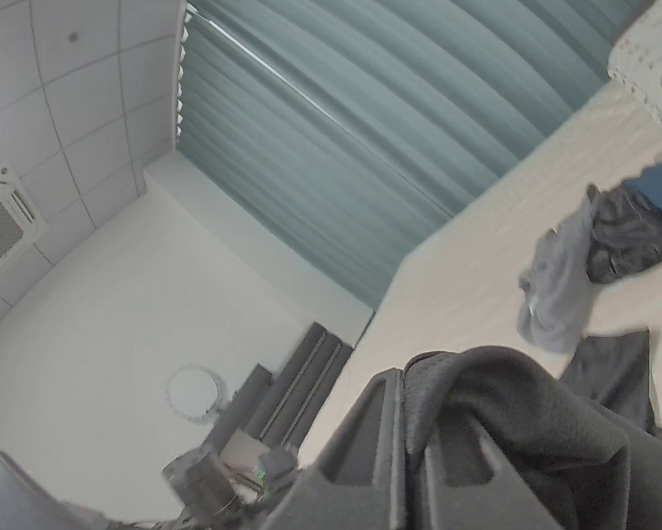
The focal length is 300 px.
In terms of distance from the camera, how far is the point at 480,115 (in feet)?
4.238

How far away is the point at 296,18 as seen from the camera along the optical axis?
1427mm

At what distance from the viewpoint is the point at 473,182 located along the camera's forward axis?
5.225ft

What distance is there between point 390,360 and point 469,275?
1.396 feet

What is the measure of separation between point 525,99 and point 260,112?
1840mm

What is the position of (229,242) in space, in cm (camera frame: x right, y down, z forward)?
(-102.2, -20.5, 301.0)

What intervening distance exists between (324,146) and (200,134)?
1.499 m

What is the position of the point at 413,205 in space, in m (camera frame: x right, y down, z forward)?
(0.561, -0.403, 1.965)

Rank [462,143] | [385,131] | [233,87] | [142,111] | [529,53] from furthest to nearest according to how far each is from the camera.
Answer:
[142,111] > [233,87] > [385,131] > [462,143] > [529,53]

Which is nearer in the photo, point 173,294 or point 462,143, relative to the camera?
point 462,143

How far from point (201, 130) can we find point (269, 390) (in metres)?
2.450

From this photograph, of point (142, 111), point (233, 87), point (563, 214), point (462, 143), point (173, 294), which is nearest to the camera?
point (563, 214)

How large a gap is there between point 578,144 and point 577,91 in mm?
612

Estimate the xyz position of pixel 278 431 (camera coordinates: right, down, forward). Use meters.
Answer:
(-0.491, 1.427, 2.490)

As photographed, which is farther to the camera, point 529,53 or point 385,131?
point 385,131

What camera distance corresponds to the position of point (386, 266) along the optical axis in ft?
8.521

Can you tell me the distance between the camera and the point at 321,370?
2830mm

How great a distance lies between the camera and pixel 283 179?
250.8 centimetres

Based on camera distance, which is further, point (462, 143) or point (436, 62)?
point (462, 143)

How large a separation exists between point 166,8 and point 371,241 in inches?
97.19

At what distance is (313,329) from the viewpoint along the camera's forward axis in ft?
9.742

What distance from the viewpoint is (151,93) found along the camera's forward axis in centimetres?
224.9

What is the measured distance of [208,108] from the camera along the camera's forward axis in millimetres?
2409
